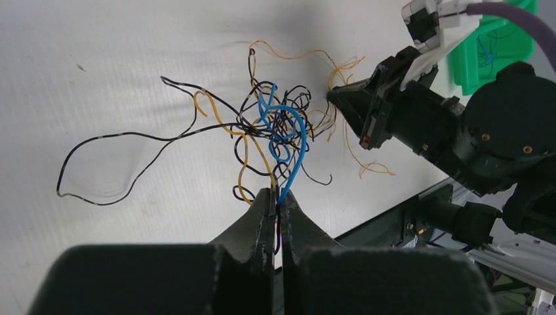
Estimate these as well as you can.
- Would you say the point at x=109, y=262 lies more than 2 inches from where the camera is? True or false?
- False.
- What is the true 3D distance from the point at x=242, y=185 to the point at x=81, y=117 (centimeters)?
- Somewhere around 16.9 centimeters.
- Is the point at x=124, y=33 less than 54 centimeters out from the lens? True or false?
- True.
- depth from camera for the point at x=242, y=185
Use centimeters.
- 33.6 centimeters.
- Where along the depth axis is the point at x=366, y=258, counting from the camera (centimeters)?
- Roughly 3.3 centimeters from the viewpoint.
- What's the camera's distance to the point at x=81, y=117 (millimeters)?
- 233 millimeters.
